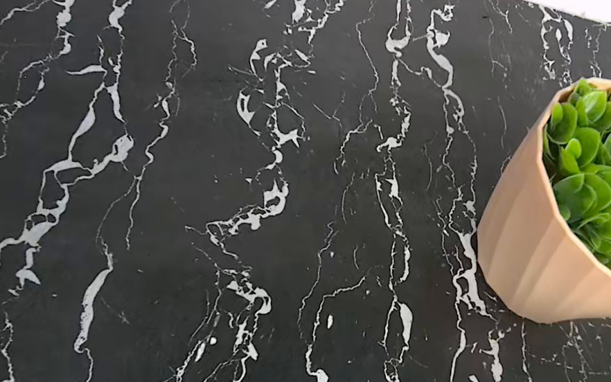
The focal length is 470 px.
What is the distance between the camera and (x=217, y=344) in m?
0.296

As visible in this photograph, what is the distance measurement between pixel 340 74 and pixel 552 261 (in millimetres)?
232

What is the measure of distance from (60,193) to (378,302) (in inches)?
8.26

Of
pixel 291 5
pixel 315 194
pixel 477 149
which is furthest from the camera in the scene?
pixel 291 5

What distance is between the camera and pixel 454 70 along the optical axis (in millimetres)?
420

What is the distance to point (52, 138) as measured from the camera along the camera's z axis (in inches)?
13.77

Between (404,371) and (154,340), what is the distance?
0.508 ft

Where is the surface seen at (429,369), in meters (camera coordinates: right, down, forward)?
(0.084, 0.113, 0.296)

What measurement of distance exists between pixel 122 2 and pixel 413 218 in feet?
0.874

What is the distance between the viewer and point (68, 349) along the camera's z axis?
11.44 inches

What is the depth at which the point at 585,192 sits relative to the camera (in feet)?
0.753

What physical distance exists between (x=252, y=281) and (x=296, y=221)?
5.0cm

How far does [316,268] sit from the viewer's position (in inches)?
12.72

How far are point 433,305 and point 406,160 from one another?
0.114 meters

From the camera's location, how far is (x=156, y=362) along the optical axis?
0.950 feet

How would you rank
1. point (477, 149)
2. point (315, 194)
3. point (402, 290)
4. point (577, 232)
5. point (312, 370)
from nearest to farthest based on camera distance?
point (577, 232), point (312, 370), point (402, 290), point (315, 194), point (477, 149)

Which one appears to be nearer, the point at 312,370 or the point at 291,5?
the point at 312,370

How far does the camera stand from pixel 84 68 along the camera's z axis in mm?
377

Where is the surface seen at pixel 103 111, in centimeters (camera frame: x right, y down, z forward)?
(-13.1, -4.7, 36.3)

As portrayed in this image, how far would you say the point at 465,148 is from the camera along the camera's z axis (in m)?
0.383

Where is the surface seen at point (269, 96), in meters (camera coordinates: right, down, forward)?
(-0.024, -0.066, 0.383)

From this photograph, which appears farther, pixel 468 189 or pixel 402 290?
pixel 468 189
